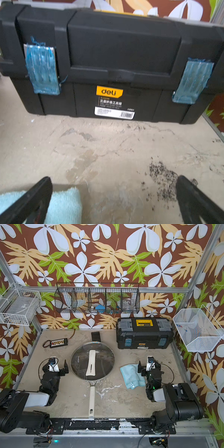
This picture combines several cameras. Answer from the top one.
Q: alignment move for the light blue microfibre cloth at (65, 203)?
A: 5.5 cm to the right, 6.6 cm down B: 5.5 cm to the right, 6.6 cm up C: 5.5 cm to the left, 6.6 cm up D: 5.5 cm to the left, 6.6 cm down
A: D: 5.5 cm to the left, 6.6 cm down
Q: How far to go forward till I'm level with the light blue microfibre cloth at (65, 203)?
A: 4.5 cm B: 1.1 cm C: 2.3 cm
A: C: 2.3 cm
